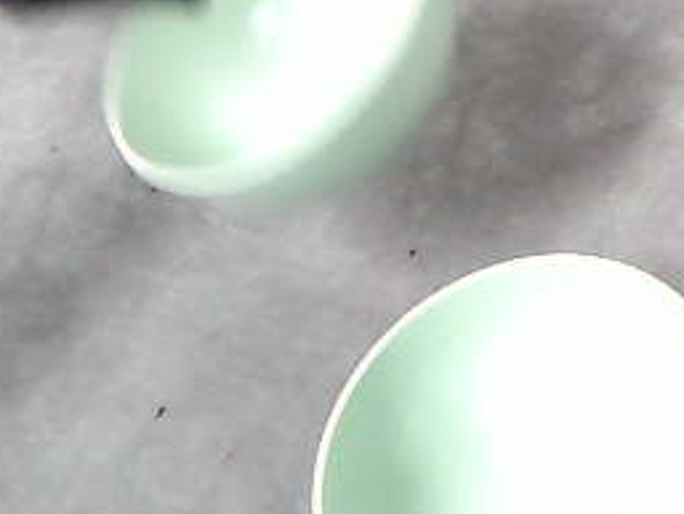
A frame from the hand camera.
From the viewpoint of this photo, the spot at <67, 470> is fifty-two centimetres away.
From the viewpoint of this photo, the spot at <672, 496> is thirty-eight centimetres away.
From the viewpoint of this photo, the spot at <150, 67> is fifty centimetres away.
